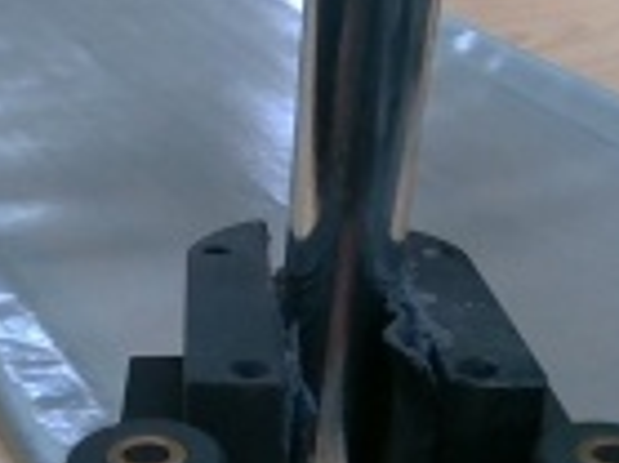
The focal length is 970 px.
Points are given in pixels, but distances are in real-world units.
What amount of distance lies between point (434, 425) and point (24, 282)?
0.20 m

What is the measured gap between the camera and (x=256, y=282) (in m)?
0.10

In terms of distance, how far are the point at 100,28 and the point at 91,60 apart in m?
0.04

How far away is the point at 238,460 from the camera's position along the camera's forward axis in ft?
0.26

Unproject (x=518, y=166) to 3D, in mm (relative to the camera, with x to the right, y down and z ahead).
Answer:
(71, -22, 344)

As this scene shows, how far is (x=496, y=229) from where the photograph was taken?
0.31 metres

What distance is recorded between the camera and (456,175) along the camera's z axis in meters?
0.34

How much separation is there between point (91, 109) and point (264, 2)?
0.14m

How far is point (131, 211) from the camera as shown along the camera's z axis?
0.29 meters

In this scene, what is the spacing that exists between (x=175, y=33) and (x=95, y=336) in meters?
0.21

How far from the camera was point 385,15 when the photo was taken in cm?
8.0

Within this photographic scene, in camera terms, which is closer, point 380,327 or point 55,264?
point 380,327

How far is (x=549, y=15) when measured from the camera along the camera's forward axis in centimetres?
48.5

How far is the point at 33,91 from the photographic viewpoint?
36.2cm

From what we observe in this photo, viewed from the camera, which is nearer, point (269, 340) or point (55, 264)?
point (269, 340)

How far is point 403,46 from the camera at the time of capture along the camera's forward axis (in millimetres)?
81

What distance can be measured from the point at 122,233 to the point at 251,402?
0.694ft

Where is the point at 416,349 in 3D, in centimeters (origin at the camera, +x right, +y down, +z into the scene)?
(0.9, 1.0, 8.6)

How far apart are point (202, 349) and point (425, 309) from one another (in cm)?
2.1

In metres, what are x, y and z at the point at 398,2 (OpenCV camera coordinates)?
(0.007, -0.018, 0.080)
